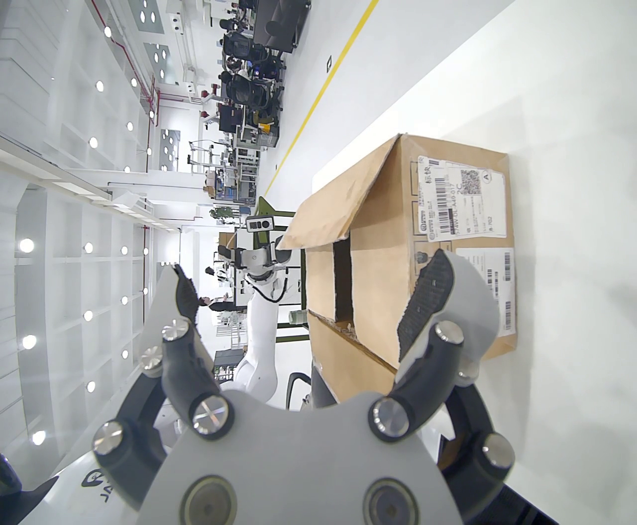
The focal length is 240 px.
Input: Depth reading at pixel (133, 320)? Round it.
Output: Close to 6.1 meters.
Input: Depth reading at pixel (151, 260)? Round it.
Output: Close to 6.6 meters.
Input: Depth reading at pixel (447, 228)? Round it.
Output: Close to 0.2 meters.
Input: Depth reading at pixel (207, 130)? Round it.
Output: Close to 5.8 meters.
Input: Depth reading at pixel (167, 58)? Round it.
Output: Close to 5.3 meters.
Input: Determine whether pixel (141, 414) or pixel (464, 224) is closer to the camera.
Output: Closer: pixel (141, 414)
